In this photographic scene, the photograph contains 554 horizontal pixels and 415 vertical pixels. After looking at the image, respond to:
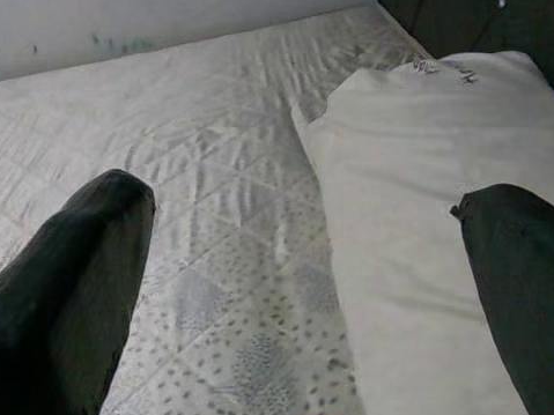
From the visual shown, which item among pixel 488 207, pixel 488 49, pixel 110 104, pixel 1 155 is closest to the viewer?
pixel 488 207

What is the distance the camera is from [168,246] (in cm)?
68.0

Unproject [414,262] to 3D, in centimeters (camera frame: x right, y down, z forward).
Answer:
(11.6, 4.6, 40.0)

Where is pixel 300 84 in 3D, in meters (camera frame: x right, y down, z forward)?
(0.052, -0.269, 1.013)

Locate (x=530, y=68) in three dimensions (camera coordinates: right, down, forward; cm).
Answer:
(32.9, -18.0, 60.1)

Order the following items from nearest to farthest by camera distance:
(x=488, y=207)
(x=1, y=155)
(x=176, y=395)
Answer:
(x=488, y=207) → (x=176, y=395) → (x=1, y=155)

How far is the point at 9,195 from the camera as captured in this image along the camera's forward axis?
864 mm

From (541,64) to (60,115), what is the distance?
39.61 inches

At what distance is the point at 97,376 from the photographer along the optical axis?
0.07 meters

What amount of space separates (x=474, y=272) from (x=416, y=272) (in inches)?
12.02

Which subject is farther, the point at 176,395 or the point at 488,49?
the point at 488,49

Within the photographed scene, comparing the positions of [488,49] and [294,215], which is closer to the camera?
[294,215]

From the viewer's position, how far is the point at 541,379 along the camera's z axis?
78 millimetres

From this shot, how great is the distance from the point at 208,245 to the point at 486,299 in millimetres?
591

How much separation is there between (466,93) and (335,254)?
24.9 centimetres

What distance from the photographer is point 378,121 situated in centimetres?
56.4

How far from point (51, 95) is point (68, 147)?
1.138ft

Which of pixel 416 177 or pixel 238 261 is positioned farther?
pixel 238 261

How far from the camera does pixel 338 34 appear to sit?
3.899 feet

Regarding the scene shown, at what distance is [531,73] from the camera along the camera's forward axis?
581 millimetres

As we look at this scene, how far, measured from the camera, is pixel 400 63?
1.01m

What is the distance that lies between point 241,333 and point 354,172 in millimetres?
225

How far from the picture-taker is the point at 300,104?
0.95 meters
